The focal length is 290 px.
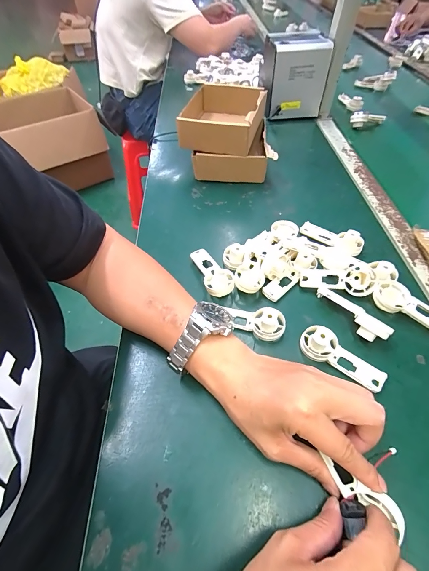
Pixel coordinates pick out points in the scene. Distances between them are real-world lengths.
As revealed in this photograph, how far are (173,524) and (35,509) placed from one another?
5.90 inches

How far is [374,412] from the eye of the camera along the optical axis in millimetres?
213

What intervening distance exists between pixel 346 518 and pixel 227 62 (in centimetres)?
109.5

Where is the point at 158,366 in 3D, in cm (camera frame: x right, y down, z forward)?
(-6.6, 9.6, 33.1)

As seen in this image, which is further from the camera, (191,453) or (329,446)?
(191,453)

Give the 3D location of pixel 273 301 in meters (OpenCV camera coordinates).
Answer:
(0.079, 0.022, 0.384)

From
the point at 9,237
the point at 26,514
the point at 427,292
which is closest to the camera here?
the point at 9,237

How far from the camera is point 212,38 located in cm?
92.2

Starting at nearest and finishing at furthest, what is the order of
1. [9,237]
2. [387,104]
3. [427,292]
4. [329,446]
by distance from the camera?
[329,446], [9,237], [427,292], [387,104]

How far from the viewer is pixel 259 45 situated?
3.745ft

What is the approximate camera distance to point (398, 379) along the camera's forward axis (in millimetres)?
312

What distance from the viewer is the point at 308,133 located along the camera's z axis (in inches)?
27.42

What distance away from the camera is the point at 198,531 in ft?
0.776

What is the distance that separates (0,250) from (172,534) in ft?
0.911

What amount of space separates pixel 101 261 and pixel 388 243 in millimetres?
420

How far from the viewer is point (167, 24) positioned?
0.960 m

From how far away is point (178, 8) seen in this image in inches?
36.84

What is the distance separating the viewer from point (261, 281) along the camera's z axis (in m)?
0.382

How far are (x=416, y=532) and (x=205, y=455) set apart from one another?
0.181 metres

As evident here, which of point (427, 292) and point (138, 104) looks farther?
point (138, 104)

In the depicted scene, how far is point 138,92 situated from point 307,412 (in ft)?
4.216

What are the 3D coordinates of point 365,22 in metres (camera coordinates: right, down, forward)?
(0.726, -1.259, 1.405)

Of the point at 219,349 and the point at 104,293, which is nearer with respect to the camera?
the point at 219,349
